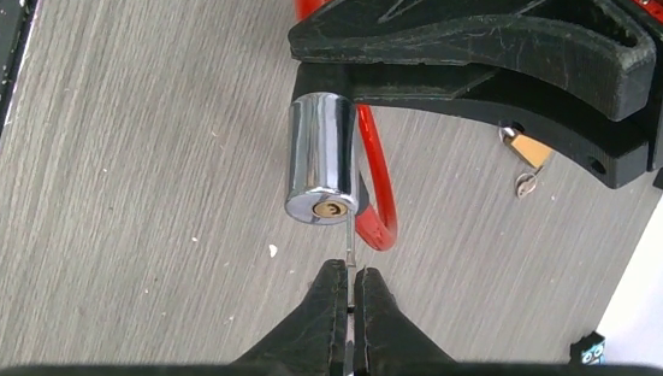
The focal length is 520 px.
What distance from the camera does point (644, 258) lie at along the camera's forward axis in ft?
2.209

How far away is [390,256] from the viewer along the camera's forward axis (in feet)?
1.547

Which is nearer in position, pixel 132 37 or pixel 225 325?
pixel 132 37

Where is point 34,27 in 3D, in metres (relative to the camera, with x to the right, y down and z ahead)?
(-0.165, -0.089, 0.302)

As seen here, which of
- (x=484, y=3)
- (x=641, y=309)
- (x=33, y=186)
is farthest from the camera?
(x=641, y=309)

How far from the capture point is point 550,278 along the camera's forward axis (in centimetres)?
59.9

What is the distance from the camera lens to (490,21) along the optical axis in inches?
5.78

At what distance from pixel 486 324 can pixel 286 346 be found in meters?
0.534

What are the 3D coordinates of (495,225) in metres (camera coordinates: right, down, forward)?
(0.169, 0.039, 0.525)

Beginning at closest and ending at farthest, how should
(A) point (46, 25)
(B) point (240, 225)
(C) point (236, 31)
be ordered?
(A) point (46, 25), (C) point (236, 31), (B) point (240, 225)

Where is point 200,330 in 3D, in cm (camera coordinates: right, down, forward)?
(-10.1, 11.1, 40.6)

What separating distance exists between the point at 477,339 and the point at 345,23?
47.2 cm

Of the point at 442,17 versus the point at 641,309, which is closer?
the point at 442,17

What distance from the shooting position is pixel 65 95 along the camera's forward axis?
31.8cm

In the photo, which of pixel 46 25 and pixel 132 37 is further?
pixel 132 37

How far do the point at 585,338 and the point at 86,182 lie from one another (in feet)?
2.094

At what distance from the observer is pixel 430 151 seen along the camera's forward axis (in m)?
0.457

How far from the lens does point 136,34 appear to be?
326 mm

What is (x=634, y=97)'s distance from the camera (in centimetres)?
12.8

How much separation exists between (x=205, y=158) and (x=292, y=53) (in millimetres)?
190

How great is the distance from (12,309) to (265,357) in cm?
32.7

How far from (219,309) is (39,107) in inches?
7.44

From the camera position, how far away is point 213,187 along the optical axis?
37.7cm
